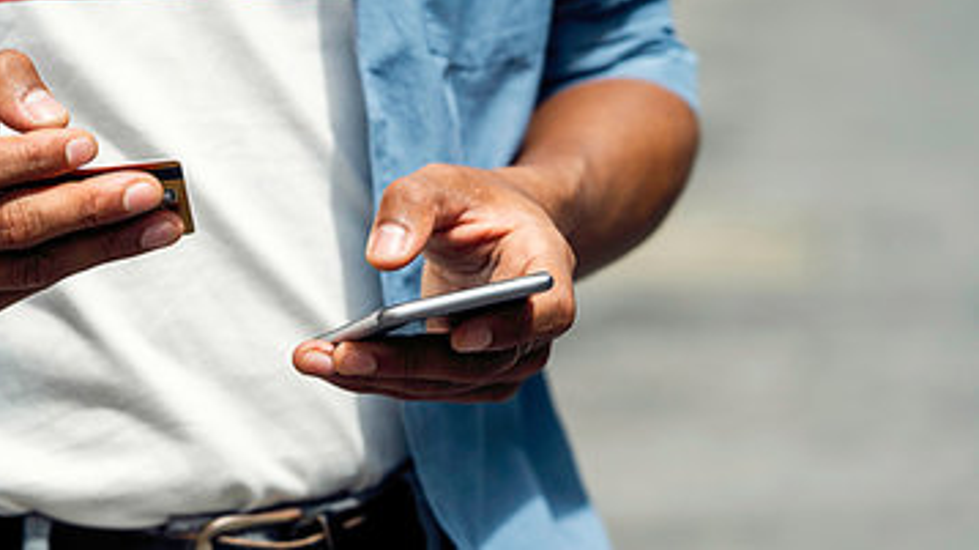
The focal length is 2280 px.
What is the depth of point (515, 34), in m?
1.470
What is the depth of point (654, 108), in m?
1.552
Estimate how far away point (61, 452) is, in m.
1.379
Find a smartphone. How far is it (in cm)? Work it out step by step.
Position in the image: (441, 307)
Edge pixels: (318, 337), (551, 277)
Apparent size = sqrt((551 - 318)^2 + (337 - 277)^2) = 241 px
Physical size: about 12.5 cm
Depth = focal length * physical size / apparent size = 2280 * 12.5 / 241 = 118.3 cm
